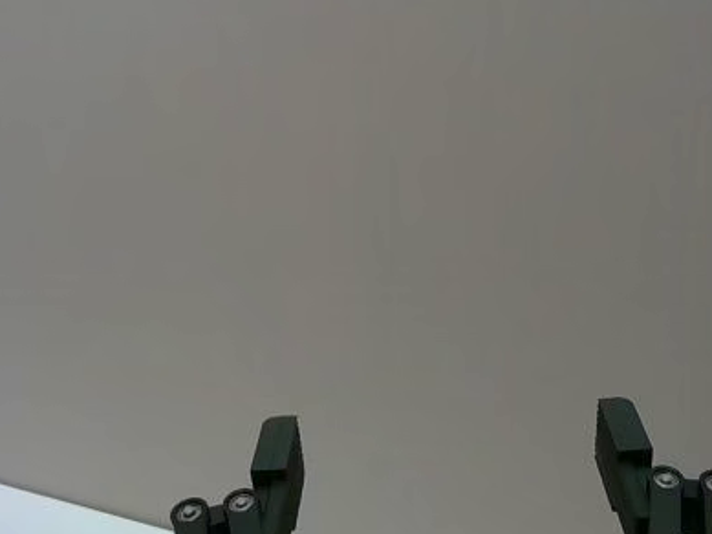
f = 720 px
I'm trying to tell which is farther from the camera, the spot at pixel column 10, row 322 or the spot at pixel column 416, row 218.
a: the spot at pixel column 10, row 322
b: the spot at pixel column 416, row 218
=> a: the spot at pixel column 10, row 322
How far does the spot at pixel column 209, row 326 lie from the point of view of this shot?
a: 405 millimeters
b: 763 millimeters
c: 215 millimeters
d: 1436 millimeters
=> a: 405 millimeters
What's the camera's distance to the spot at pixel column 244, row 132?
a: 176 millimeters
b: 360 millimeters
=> b: 360 millimeters
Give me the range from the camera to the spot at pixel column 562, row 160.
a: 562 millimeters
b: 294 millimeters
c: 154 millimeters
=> b: 294 millimeters
